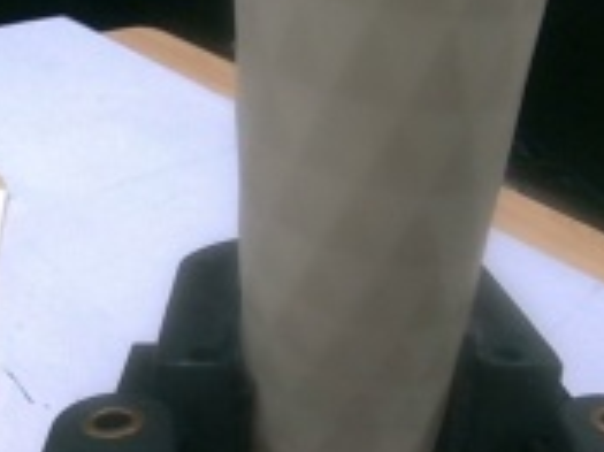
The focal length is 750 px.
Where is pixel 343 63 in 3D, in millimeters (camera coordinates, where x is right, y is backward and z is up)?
(3, -59, 12)

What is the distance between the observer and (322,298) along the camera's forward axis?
0.07 meters

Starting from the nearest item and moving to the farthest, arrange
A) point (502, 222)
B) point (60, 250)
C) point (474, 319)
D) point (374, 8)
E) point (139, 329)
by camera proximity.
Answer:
point (374, 8) < point (474, 319) < point (139, 329) < point (60, 250) < point (502, 222)

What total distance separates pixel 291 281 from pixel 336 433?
0.060 ft

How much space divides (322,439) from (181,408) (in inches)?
0.60

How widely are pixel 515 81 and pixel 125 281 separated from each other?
0.32 metres

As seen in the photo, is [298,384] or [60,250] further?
[60,250]

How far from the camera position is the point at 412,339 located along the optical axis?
72 millimetres

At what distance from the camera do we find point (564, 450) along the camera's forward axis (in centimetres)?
7.0

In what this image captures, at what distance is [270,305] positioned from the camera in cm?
7.3

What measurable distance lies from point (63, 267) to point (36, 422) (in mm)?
104

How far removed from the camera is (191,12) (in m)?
1.60

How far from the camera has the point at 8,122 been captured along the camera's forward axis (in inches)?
19.23

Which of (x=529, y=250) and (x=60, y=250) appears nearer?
(x=60, y=250)

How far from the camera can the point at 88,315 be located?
0.34m

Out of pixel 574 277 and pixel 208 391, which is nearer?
pixel 208 391

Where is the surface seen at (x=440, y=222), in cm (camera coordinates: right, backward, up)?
(1.2, -6.6, 0.0)

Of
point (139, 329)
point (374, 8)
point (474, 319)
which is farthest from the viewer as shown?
point (139, 329)

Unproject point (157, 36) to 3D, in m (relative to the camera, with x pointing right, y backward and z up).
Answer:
(-0.139, -0.725, 0.180)

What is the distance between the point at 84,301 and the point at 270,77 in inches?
11.95

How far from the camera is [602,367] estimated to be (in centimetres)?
36.2

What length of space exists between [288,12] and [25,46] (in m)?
0.61

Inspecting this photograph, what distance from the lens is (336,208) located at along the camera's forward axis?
0.07m
